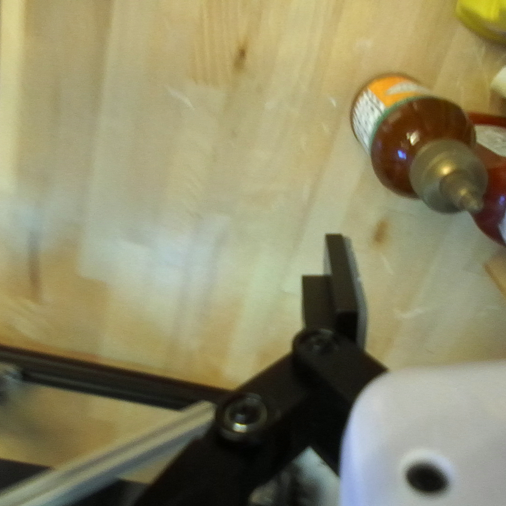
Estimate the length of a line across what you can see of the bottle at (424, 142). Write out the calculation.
Physical size ≈ 5.3 cm
Endpoints: (395, 191), (449, 101)
Size in the image = √((449 − 395)² + (191 − 101)²) = 105 px
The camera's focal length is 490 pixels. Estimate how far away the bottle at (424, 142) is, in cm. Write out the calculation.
Depth = focal length × physical size / size in the image = 490 × 5.3 / 105 = 24.7 cm
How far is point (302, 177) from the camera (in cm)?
37.7
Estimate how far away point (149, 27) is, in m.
0.330
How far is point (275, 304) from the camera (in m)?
0.428
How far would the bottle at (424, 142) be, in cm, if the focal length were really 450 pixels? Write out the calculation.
Depth = focal length × physical size / size in the image = 450 × 5.3 / 105 = 22.7 cm
